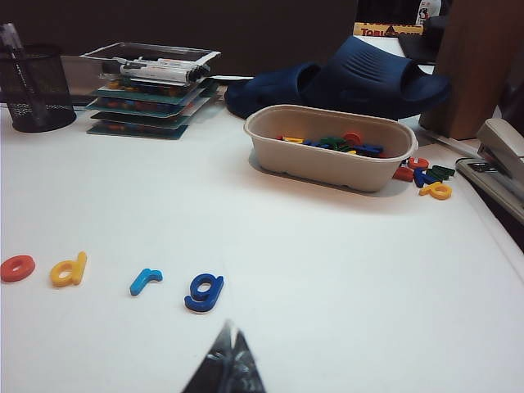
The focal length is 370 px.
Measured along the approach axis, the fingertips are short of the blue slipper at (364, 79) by 41.5 centimeters.
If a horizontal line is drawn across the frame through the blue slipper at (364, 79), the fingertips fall below it.
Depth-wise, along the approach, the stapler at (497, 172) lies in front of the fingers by 31.6 centimeters.
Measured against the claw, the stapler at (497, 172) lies right.
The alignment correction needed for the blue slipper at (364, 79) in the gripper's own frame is 12.3 centimeters to the right and 3.9 centimeters down.
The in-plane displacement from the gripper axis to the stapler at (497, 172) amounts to 26.2 centimeters to the right and 11.6 centimeters down.
